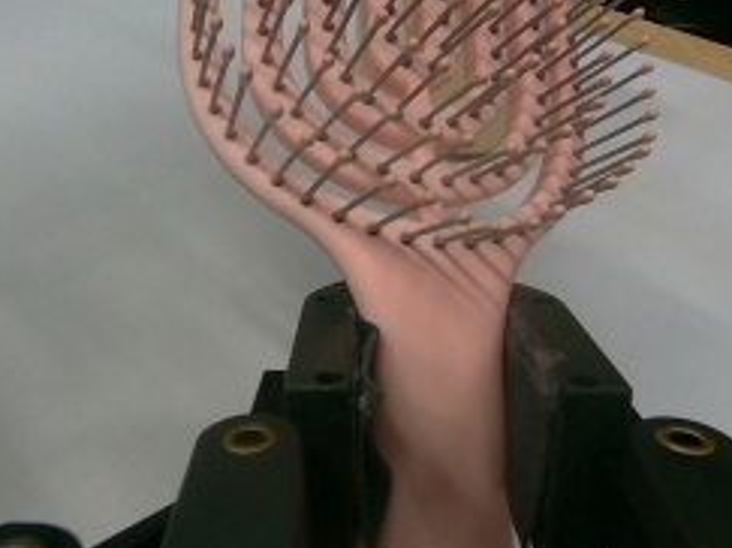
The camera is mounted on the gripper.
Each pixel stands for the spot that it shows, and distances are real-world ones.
Work out how far the spot at pixel (x=670, y=215) is from the spot at pixel (x=622, y=284). Reply in plain English.
roughly 5.4 cm
From the camera's point of view, is the spot at pixel (x=561, y=281) more than 44 cm away? (yes/no)
No.
How far apart, point to point, are the spot at pixel (x=613, y=326) and the spot at pixel (x=1, y=362)? Reply in plain English.
My estimate is 21.3 cm.
The spot at pixel (x=670, y=215) closer than 10 cm to the lens? (yes/no)
No.
How far is the spot at pixel (x=561, y=281) to the spot at pixel (x=495, y=167)? Reply in plain English.
approx 18.0 cm
Depth-wise, which is further back, the spot at pixel (x=622, y=284) or the spot at pixel (x=414, y=218)? Reply in plain English.
Looks like the spot at pixel (x=622, y=284).
Camera distance of the spot at pixel (x=495, y=167)? Reply in plain English.
Around 8.3 cm.
Depth estimate for the spot at pixel (x=613, y=326), please. Reply in plain English.
23.5 cm from the camera.
